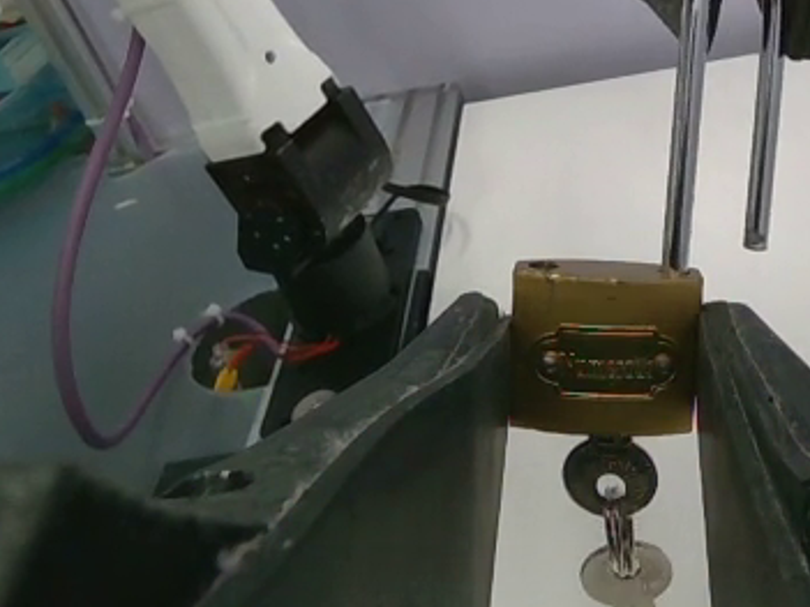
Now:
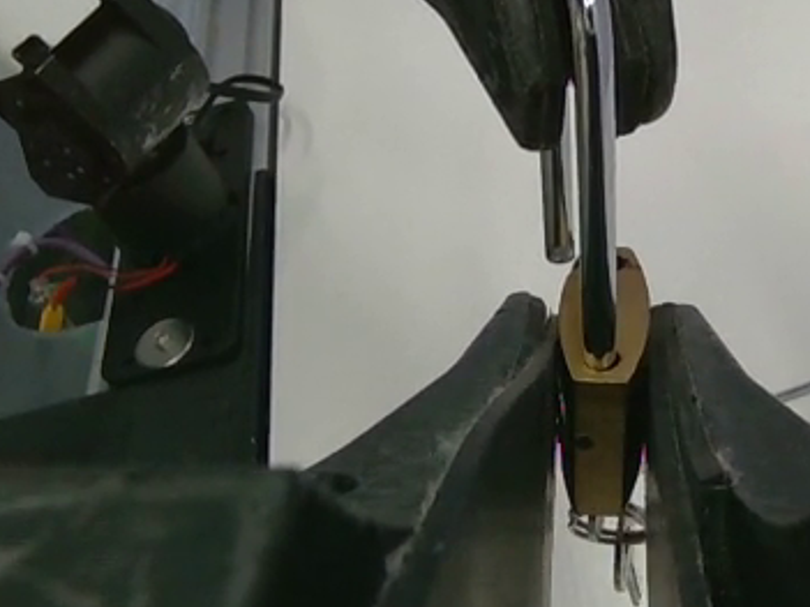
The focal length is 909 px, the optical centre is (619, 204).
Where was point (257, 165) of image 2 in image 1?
[419, 265]
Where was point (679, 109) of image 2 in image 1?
out of view
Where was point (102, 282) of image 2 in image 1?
[273, 352]
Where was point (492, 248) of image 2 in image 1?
hidden
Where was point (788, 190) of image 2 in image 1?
out of view
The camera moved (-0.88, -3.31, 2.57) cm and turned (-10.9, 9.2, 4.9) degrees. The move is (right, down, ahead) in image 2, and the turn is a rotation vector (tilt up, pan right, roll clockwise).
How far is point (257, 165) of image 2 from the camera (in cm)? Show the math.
In image 1: (419, 265)
Lens distortion: small
Without the rotation = (419, 265) rotated by (10.9, -9.2, -4.9) degrees = (256, 114)
Parallax in y = 114 − 165 = -51 px
Pixels from centre = 114 − 204 = -90 px
Depth = (focal length × move down − pixels from centre × move ahead) / parallax = (909 × (-3.31) − (-90) × 2.57) / (-51) = (-3008.79 − (-231.3)) / (-51) = -2777.49 / (-51) = 54.5 cm
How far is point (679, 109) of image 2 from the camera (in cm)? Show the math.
In image 1: out of view, so can't triangulate
Estimated depth ≈ 53.8 cm
